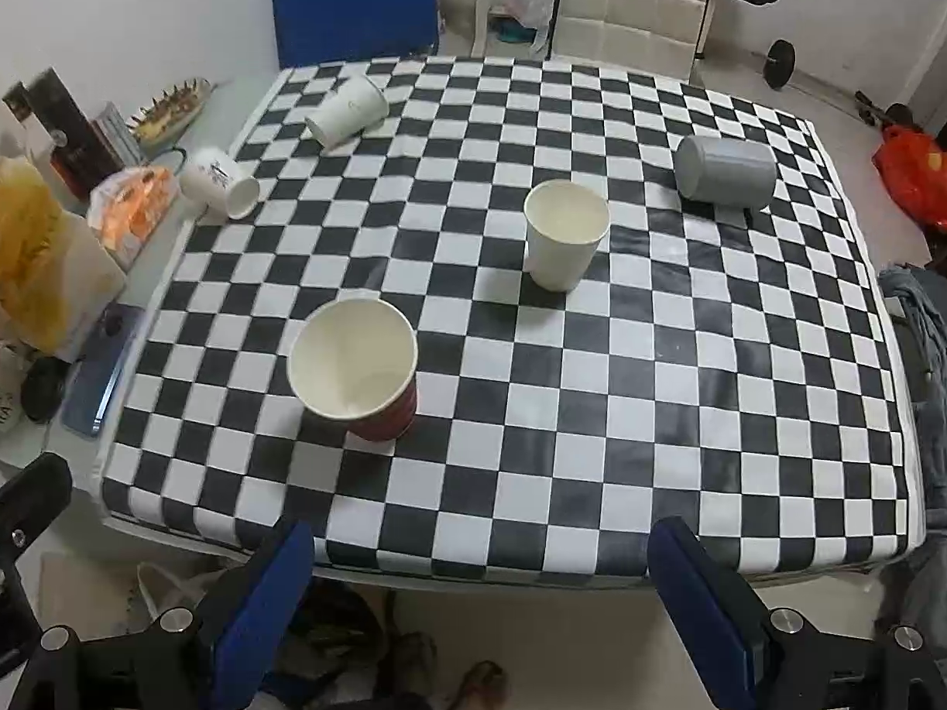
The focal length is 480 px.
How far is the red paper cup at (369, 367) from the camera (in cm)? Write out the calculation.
Real span ≈ 9.2 cm
Edges: (286, 367), (416, 367)
Span in the image = 416 − 286 = 130 px
Depth = focal length × real span / span in the image = 480 × 9.2 / 130 = 34.0 cm
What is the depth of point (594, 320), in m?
0.447
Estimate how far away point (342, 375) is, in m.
0.346
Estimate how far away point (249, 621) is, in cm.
8.1
